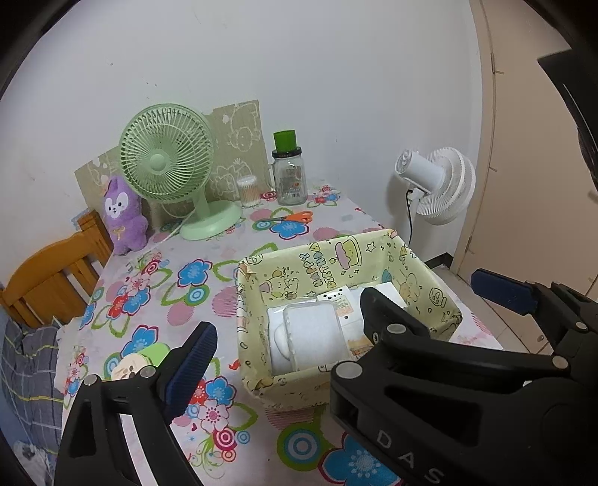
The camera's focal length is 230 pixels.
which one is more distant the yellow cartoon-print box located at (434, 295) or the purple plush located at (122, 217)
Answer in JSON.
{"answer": "purple plush"}

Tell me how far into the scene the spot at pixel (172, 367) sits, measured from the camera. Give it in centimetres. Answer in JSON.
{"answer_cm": 7.6}

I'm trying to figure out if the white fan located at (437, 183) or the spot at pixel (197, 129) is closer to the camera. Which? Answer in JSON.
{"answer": "spot at pixel (197, 129)"}

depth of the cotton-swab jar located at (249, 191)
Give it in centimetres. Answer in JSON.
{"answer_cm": 57.5}

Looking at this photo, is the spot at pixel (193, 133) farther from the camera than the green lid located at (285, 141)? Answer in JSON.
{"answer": false}

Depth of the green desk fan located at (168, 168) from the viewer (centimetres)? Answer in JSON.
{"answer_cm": 35.3}

